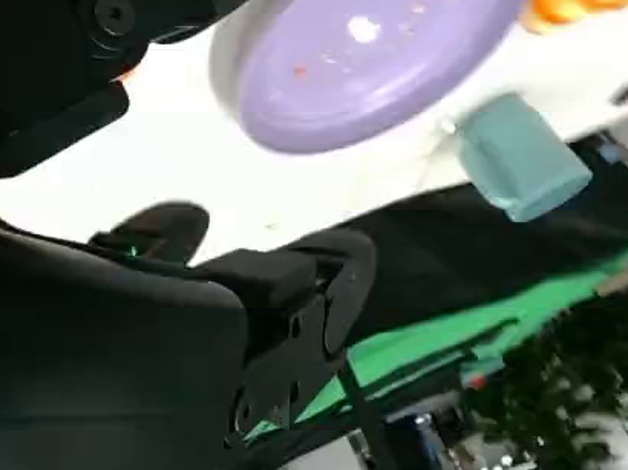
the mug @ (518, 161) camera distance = 0.54 metres
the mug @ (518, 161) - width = 0.08 metres
